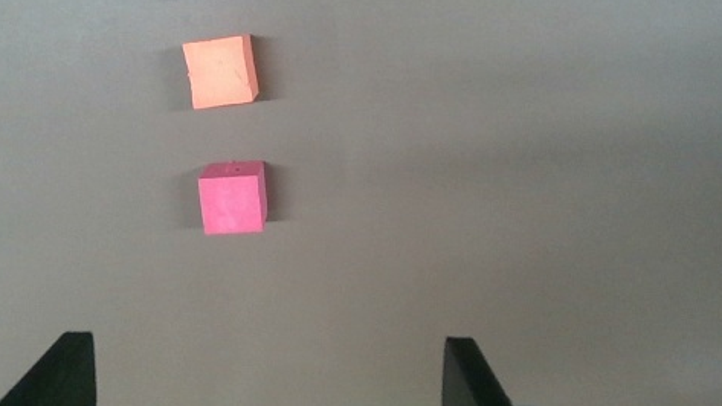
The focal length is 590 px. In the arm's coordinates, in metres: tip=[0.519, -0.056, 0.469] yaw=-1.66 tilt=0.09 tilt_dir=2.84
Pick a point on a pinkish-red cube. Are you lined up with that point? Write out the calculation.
Pinkish-red cube: pixel (232, 186)
Spot straight below the gripper: (305, 128)
Offset right in the picture: about -0.073 m
Offset up in the picture: about -0.051 m
Picture right, in the arm's axes = (cos(yaw), sin(yaw)) = (cos(-1.66), sin(-1.66)) = (-0.089, -0.996)
Picture up, in the arm's axes = (-sin(yaw), cos(yaw)) = (0.996, -0.089)
Move = offset right * picture right + offset up * picture up = -0.073 * (-0.089, -0.996) + (-0.051) * (0.996, -0.089) = (-0.044, 0.077) m
New position = tip + move = (0.519, -0.056) + (-0.044, 0.077) = (0.475, 0.021) m
Distance to move = sqrt((-0.044)^2 + 0.077^2) = 0.089 m
Lined up (within 0.02 m)? 0.089 >= 0.02, so no
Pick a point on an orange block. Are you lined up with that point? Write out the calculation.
Orange block: pixel (222, 75)
Spot straight below the gripper: (305, 128)
Offset right in the picture: about -0.077 m
Offset up in the picture: about 0.060 m
Picture right, in the arm's axes = (cos(yaw), sin(yaw)) = (cos(-1.66), sin(-1.66)) = (-0.089, -0.996)
Picture up, in the arm's axes = (-sin(yaw), cos(yaw)) = (0.996, -0.089)
Move = offset right * picture right + offset up * picture up = -0.077 * (-0.089, -0.996) + 0.060 * (0.996, -0.089) = (0.067, 0.071) m
New position = tip + move = (0.519, -0.056) + (0.067, 0.071) = (0.586, 0.015) m
Distance to move = sqrt(0.067^2 + 0.071^2) = 0.098 m
Lined up (within 0.02 m)? 0.098 >= 0.02, so no
